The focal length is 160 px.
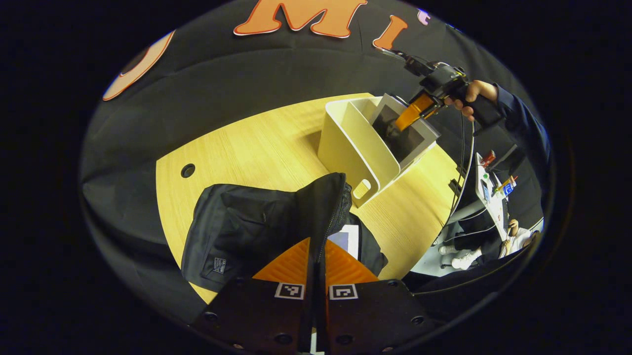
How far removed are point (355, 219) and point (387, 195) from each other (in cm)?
17.8

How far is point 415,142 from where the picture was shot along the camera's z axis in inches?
10.93

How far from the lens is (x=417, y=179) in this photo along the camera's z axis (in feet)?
1.615

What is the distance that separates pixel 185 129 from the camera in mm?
387

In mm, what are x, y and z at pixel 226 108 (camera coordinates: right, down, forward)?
(-304, -283, 429)

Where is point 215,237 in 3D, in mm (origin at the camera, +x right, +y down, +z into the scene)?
(-205, 133, 258)

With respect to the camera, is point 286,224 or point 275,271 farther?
point 286,224

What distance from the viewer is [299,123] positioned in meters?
0.556

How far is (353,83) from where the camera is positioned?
0.605m

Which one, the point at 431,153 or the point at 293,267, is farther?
the point at 431,153

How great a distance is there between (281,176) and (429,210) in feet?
1.650

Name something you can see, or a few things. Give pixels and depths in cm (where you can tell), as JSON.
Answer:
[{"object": "shelf", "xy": [355, 147], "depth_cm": 30.6}, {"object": "black schoolbag", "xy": [237, 227], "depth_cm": 28.5}, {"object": "wooden table", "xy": [256, 143], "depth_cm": 48.6}, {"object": "grey-covered book", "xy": [402, 140], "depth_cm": 30.6}, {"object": "person", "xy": [513, 236]}]

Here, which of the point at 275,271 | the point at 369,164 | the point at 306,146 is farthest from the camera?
the point at 306,146

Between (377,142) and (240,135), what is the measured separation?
0.451 meters

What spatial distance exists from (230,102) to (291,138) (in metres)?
0.262

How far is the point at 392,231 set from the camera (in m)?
0.381

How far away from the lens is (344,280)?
74 mm

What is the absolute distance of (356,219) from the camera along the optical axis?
0.327 m
